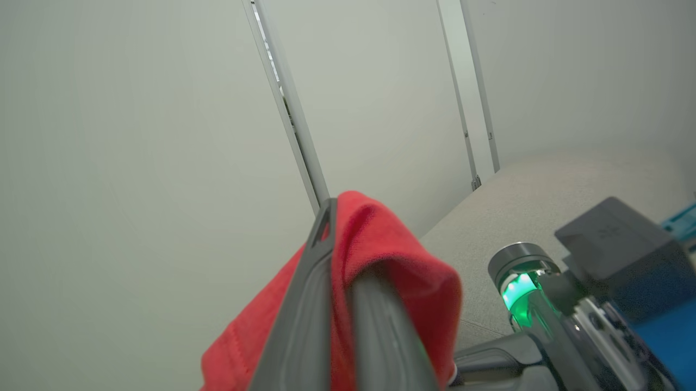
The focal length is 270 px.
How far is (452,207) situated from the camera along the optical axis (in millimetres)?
1400

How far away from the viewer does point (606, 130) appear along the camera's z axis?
980mm

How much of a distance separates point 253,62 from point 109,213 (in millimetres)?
473

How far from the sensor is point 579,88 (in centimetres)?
99.3

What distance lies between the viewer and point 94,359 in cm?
45.5

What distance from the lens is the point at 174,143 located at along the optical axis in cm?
56.1

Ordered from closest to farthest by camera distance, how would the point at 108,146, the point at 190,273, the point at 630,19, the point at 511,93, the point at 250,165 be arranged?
the point at 108,146
the point at 190,273
the point at 250,165
the point at 630,19
the point at 511,93

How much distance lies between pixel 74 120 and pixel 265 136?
0.372m

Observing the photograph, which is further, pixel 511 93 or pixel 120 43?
pixel 511 93

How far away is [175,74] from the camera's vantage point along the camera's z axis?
22.26 inches

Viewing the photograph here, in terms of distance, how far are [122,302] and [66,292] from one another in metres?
0.089

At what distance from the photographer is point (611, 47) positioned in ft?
2.884

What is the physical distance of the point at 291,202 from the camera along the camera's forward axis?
75.5 centimetres

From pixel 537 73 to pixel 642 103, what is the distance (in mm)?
369

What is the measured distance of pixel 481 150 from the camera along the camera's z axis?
1.433 metres

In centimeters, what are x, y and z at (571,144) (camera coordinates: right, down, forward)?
(93.5, -18.0, 108.5)

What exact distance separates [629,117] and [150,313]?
1.562m

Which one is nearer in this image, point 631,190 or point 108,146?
point 108,146

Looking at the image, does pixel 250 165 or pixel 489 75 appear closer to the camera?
pixel 250 165

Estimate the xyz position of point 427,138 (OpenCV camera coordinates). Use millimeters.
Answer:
(376, -231, 1250)

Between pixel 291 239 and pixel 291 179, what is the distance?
0.170 m

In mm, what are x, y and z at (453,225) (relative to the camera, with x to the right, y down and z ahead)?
(295, 108, 741)

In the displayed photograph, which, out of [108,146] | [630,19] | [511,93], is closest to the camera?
[108,146]
